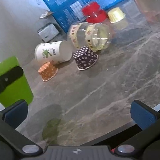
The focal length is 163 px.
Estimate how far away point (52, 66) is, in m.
0.385
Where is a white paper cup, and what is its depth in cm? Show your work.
Pixel: (53, 54)
Opposite edges: (53, 41), (56, 63)
Size in pixels = √((56 − 53)² + (63 − 41)²) = 22 px
Real size ≈ 5.3 cm
Depth = focal length × real size ÷ size in pixels = 163 × 5.3 ÷ 22 = 39.3 cm
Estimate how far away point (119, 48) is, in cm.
30.1
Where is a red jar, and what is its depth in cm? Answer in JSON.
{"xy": [94, 13], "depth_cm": 47.6}
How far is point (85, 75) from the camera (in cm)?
29.6
